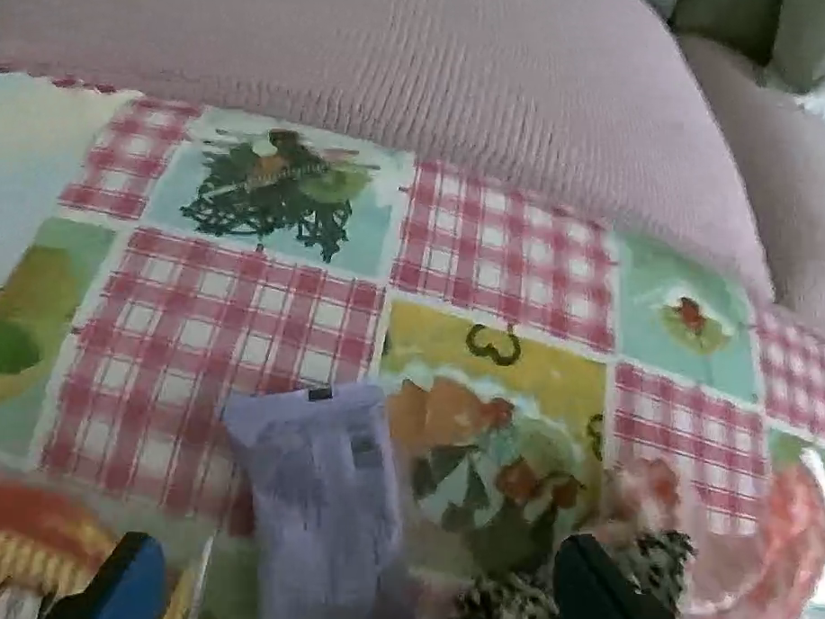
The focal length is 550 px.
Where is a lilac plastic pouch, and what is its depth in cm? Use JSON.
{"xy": [315, 453], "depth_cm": 19.9}
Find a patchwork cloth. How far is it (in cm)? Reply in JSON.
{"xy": [215, 254], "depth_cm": 24.1}
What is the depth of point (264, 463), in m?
0.195
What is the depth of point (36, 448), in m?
0.195
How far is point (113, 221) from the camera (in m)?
0.238
